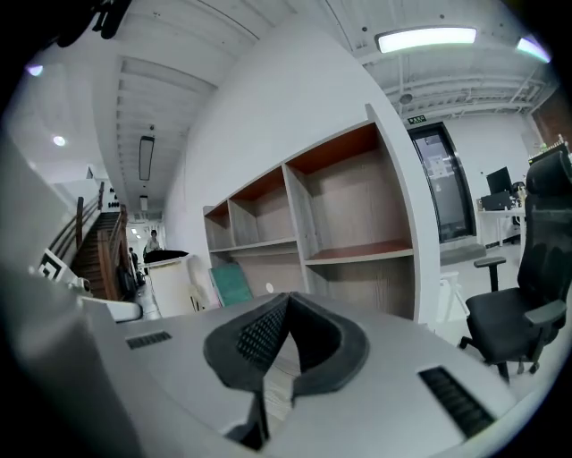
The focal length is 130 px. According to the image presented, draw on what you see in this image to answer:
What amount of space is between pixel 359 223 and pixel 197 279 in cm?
178.7

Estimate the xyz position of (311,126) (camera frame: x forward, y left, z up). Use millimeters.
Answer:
(428, -75, 374)

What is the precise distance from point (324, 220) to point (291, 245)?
157mm

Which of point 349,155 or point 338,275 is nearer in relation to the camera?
point 349,155

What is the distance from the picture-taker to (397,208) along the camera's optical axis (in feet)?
0.996

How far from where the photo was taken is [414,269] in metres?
0.199

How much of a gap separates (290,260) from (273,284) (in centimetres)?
16.4

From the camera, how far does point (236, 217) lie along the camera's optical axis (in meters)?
0.546

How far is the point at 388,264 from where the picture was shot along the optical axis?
12.87 inches

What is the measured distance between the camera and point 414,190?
270mm

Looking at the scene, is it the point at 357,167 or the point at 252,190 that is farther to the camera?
the point at 252,190

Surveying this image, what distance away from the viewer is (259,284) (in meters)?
0.656

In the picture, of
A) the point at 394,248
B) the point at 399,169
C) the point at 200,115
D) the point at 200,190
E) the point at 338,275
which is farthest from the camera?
the point at 200,115

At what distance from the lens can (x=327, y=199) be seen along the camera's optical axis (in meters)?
0.421

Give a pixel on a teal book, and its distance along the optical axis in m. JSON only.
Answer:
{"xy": [231, 284], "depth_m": 0.659}

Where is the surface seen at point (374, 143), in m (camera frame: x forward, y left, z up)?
(0.290, -0.219, 0.222)

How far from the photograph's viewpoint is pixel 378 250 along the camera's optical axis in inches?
10.31

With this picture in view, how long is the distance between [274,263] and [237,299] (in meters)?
0.311
